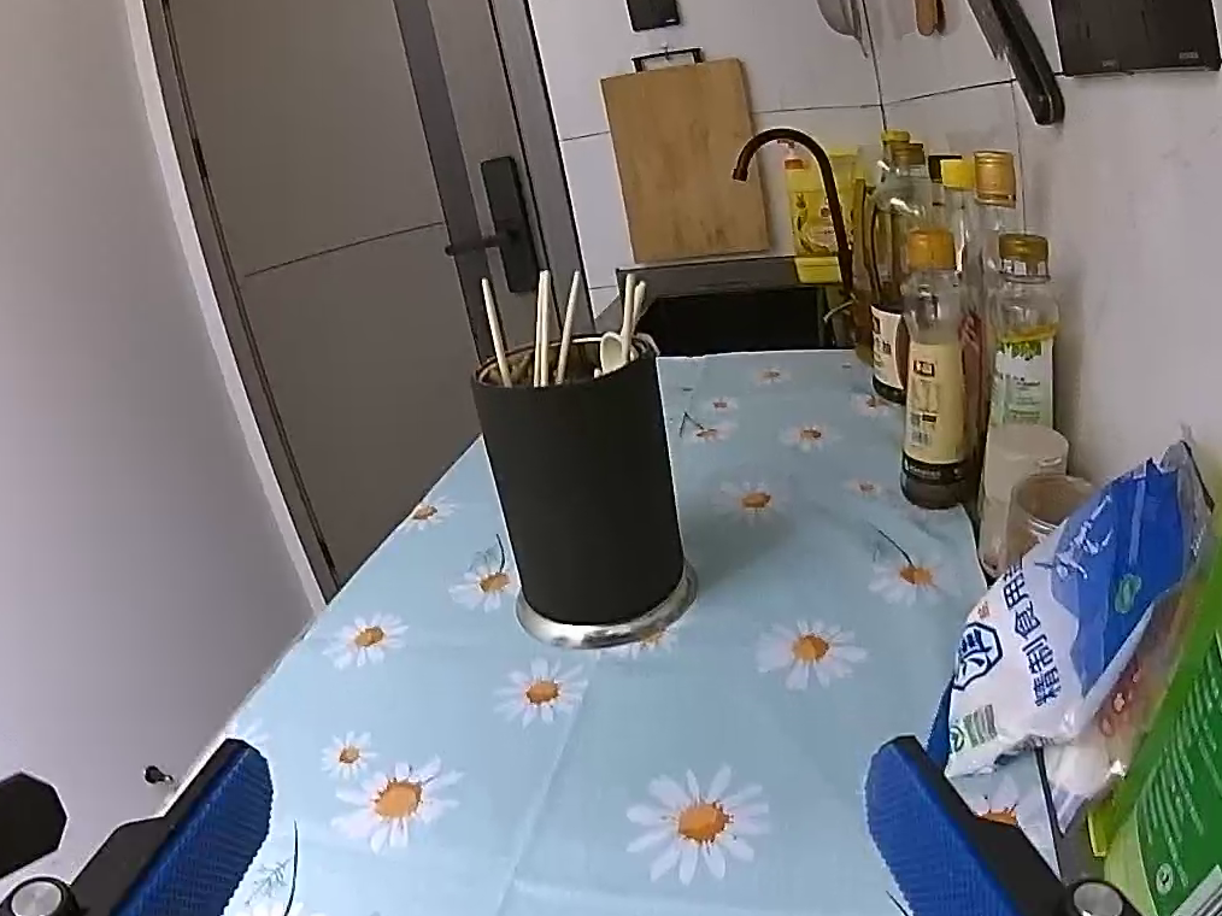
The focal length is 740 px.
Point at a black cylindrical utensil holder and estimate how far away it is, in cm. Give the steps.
Location: (582, 469)
Opposite edges: (503, 512), (672, 483)
Size in pixels = √((672 − 503)² + (512 − 483)²) = 171 px
True size ≈ 10.0 cm
Distance from the camera = focal length × true size ÷ size in pixels = 740 × 10.0 ÷ 171 = 43.3 cm
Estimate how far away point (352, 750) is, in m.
0.401
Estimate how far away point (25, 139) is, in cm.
107.0
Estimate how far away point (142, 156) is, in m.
1.382
